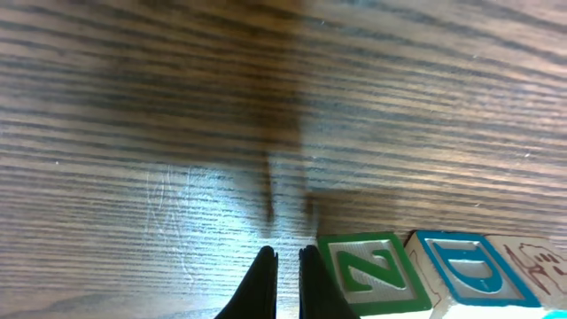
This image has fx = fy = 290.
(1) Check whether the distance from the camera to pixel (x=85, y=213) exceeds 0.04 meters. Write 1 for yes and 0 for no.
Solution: 1
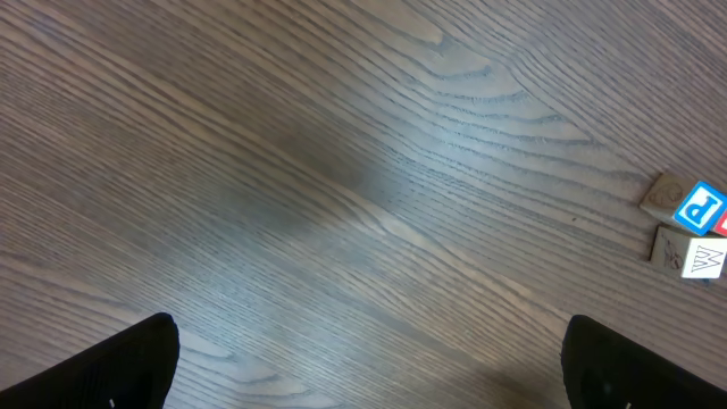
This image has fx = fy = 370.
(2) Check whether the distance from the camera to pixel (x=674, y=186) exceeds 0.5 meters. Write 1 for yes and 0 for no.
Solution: 0
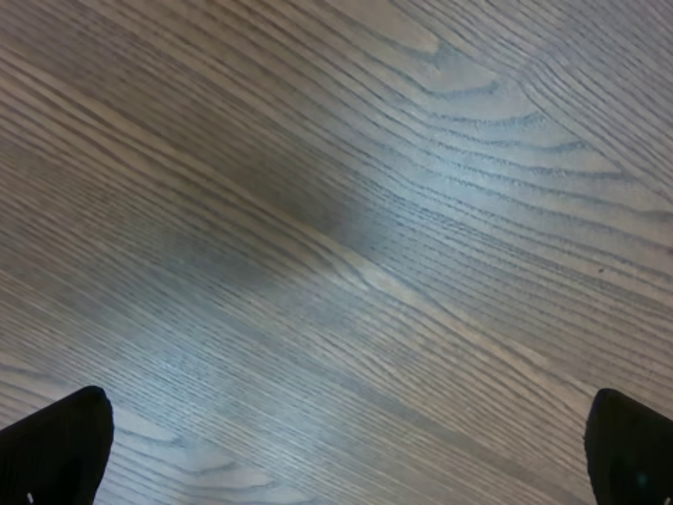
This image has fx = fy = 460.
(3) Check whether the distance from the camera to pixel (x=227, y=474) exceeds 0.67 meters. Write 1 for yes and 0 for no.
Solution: 0
